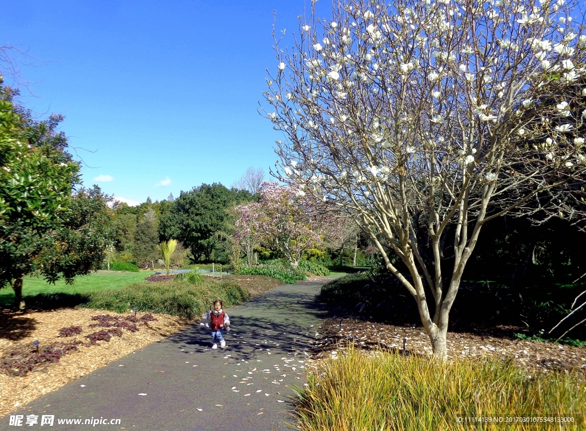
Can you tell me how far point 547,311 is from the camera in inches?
318

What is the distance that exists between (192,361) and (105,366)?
1.33 meters

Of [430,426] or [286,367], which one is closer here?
[430,426]

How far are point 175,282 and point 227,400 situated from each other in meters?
9.29

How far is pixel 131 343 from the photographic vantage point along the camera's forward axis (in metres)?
7.60

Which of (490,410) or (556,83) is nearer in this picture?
(490,410)

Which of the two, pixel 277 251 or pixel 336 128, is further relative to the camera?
pixel 277 251

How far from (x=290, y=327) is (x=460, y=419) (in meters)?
6.53

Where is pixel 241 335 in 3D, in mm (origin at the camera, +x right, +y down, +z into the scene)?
(-1107, 2602, 8656)

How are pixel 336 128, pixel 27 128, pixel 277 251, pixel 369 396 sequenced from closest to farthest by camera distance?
pixel 369 396
pixel 336 128
pixel 27 128
pixel 277 251

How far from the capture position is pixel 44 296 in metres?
10.1

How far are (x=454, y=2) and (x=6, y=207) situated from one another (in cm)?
612

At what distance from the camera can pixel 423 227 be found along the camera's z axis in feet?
32.1

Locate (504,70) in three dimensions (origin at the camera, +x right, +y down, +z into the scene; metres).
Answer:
(2.64, -1.82, 5.01)

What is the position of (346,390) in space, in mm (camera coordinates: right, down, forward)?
(522, 1711, 3908)

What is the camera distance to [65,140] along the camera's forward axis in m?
9.31

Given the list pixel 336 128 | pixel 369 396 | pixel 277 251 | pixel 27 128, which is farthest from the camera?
pixel 277 251

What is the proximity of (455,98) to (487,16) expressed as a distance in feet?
3.37

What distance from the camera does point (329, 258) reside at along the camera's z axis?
35125 millimetres

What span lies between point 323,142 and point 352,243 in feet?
52.3

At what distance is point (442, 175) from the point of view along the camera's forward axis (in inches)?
216

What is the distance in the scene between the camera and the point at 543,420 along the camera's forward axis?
312 cm

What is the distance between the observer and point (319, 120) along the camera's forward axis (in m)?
5.71
